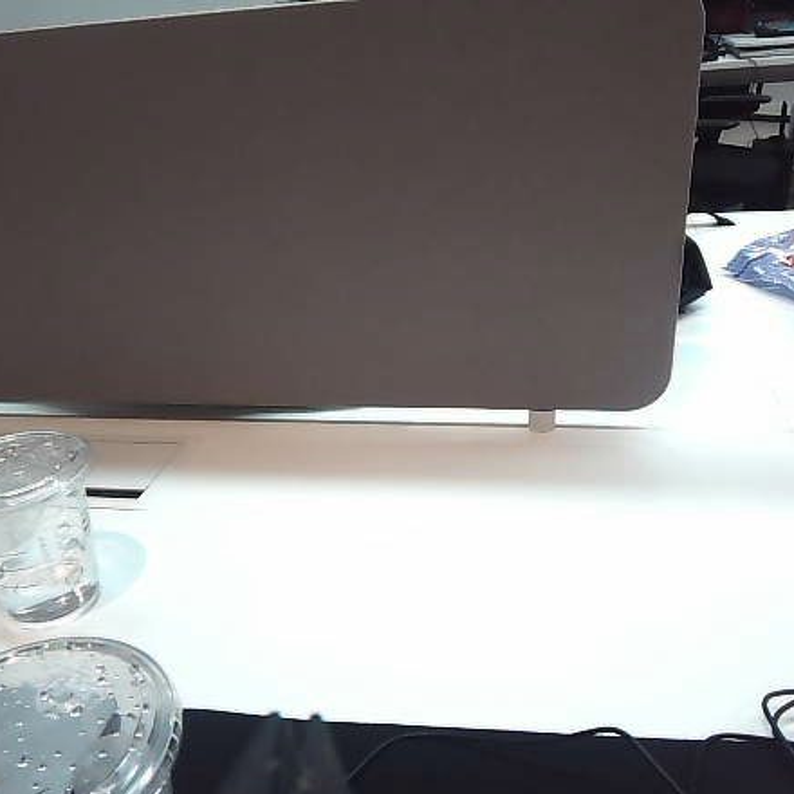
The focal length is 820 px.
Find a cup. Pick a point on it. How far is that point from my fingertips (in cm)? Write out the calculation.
Where the fingertips would meet: at (298, 750), depth ≈ 9.6 cm
Cup: at (13, 488), depth ≈ 49.4 cm
Ahead = object depth - fingertip depth = 49.4 - 9.6 = 39.8 cm
Right of the fingertips ≈ -20.8 cm
Down from the fingertips ≈ -0.3 cm
Total distance = √(ahead² + right² + down²) = √(39.8² + (-20.8)² + (-0.3)²) = 44.9 cm
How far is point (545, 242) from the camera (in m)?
0.634
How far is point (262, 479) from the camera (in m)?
0.690
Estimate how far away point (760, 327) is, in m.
0.894
